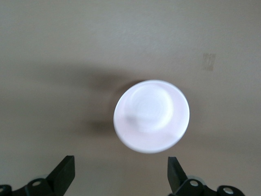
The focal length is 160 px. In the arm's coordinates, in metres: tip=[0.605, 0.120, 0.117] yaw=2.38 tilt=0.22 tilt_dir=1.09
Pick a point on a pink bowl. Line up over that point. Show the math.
Pink bowl: at (152, 116)
Going straight down, the gripper lands at: (121, 114)
Offset right in the picture ≈ 0.056 m
Offset up in the picture ≈ -0.008 m
Picture right, in the arm's axes = (cos(yaw), sin(yaw)) = (cos(2.38), sin(2.38)) = (-0.724, 0.690)
Picture up, in the arm's axes = (-sin(yaw), cos(yaw)) = (-0.690, -0.724)
Move = offset right × picture right + offset up × picture up = 0.056 × (-0.724, 0.690) + (-0.008) × (-0.690, -0.724) = (-0.035, 0.044) m
Target = tip + move = (0.605, 0.120) + (-0.035, 0.044) = (0.570, 0.164) m
Length of the move = √((-0.035)² + 0.044²) = 0.056 m
Lined up before moving (within 0.02 m)? 0.056 ≥ 0.02, so no
